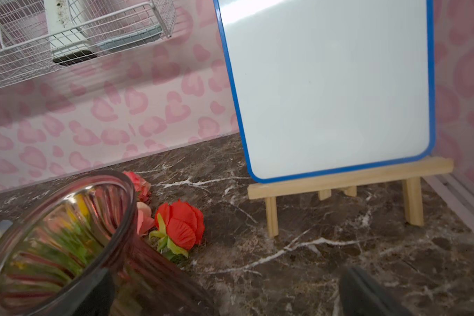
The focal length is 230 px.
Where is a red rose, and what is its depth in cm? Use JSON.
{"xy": [144, 185], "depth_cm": 46.2}
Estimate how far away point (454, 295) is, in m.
0.239
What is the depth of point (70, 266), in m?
0.178
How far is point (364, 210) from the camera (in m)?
0.335
